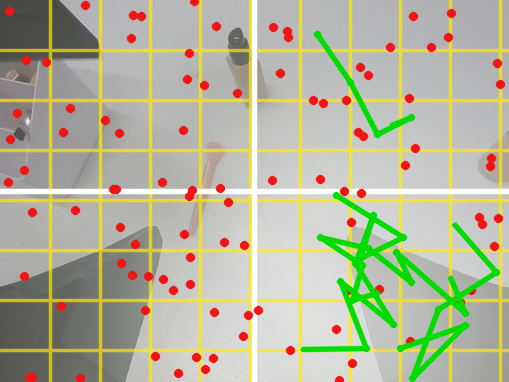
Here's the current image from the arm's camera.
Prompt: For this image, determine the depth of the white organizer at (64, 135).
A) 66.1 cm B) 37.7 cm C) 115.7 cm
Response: B) 37.7 cm

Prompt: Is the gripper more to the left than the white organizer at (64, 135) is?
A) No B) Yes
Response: A) No

